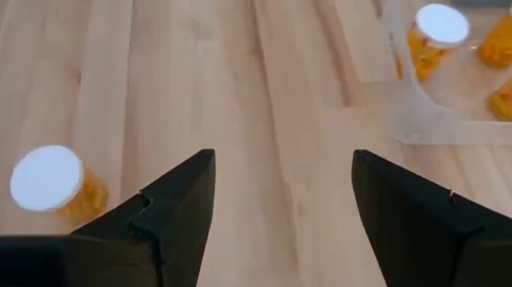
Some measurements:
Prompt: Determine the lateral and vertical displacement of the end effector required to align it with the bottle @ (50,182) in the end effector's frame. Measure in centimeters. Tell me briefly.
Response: Move the gripper 14.7 centimeters left and 7.4 centimeters down.

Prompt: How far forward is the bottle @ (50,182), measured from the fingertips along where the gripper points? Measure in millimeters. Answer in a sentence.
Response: In the gripper's forward direction, the gap from the tips to the bottle @ (50,182) measures 100 millimeters.

